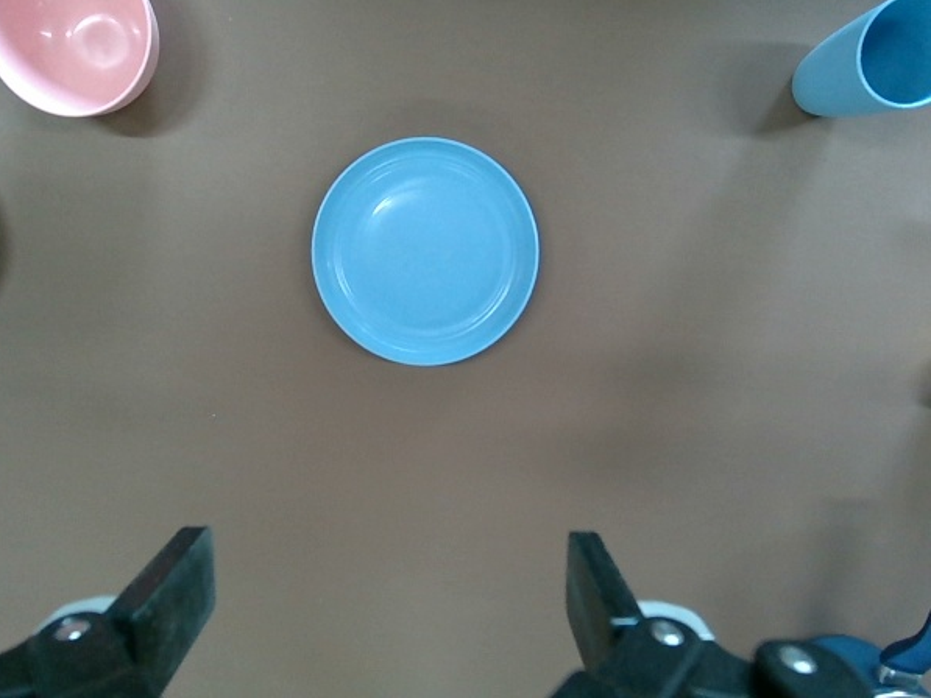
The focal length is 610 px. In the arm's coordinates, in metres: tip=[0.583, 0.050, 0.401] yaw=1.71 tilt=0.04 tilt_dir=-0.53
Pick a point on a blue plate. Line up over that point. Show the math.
Blue plate: at (426, 239)
Spot straight below the gripper: (430, 328)
Offset right in the image ~ -0.003 m
Offset up in the image ~ 0.081 m
Image right, in the arm's axes = (cos(yaw), sin(yaw)) = (cos(1.71), sin(1.71)) = (-0.139, 0.990)
Image up, in the arm's axes = (-sin(yaw), cos(yaw)) = (-0.990, -0.139)
Move = offset right * image right + offset up * image up = -0.003 * (-0.139, 0.990) + 0.081 * (-0.990, -0.139) = (-0.080, -0.014) m
New position = tip + move = (0.583, 0.050) + (-0.080, -0.014) = (0.503, 0.036) m
Distance to move = sqrt((-0.080)**2 + (-0.014)**2) = 0.081 m
Lined up already (within 0.02 m)? 0.081 >= 0.02, so no
